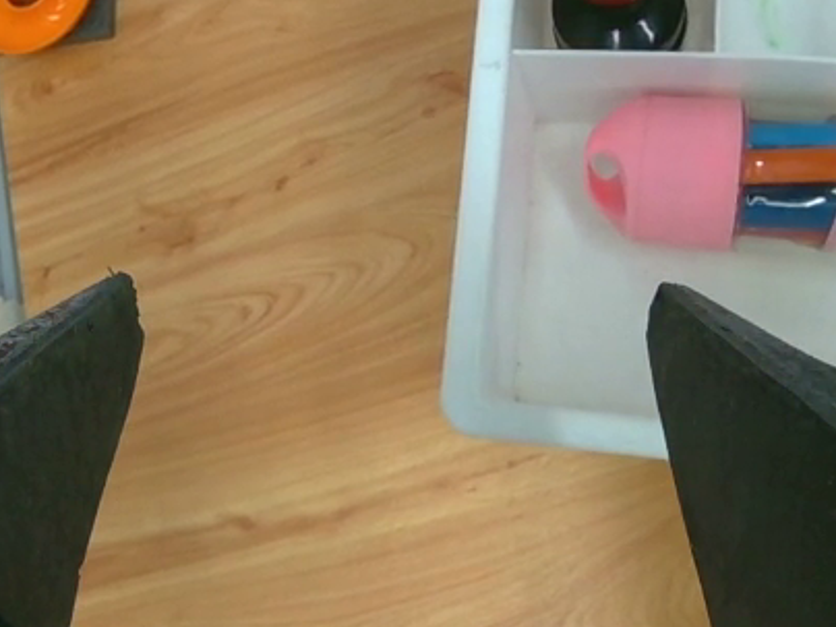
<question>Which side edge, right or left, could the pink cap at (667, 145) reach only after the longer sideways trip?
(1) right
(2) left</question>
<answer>(2) left</answer>
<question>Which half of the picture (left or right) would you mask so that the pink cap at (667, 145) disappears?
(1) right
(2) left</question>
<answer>(1) right</answer>
